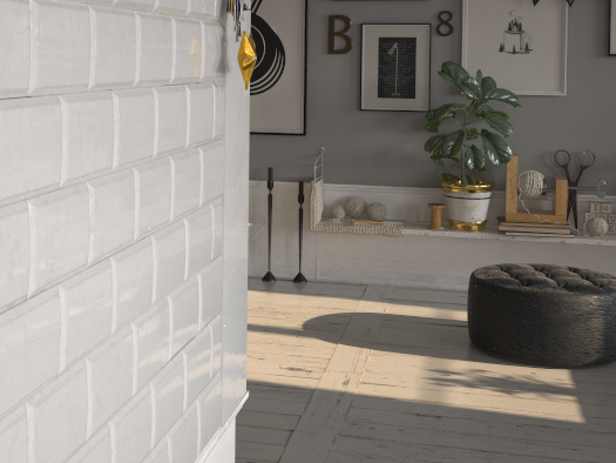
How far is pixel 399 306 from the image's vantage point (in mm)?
5939

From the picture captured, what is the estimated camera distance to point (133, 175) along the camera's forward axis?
1.56 metres

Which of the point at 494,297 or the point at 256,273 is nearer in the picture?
the point at 494,297

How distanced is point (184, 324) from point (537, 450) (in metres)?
2.31

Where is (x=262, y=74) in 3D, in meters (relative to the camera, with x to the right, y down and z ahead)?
(-0.28, -0.96, 6.38)

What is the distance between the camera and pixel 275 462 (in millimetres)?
3660

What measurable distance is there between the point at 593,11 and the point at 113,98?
199 inches

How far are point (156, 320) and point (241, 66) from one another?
1.82ft

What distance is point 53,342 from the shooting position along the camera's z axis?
1294 millimetres

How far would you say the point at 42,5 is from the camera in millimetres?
1191

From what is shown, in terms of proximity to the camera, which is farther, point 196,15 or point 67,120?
point 196,15

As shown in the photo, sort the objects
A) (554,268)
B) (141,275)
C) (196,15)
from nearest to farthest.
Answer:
1. (141,275)
2. (196,15)
3. (554,268)

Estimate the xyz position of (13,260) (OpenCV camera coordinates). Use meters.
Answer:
(-0.33, 0.03, 1.16)

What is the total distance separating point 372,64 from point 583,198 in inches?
56.2

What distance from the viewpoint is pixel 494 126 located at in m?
5.79

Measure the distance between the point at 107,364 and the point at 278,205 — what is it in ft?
16.5

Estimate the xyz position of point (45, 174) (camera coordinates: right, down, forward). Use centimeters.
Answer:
(-32, -7, 123)

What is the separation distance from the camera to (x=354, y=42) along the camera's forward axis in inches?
247

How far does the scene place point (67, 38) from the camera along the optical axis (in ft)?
4.16

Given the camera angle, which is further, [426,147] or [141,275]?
[426,147]

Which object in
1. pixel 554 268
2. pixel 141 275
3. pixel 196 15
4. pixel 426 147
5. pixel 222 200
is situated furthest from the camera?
pixel 426 147

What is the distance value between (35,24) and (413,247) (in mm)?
5340

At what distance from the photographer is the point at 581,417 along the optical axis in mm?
4248
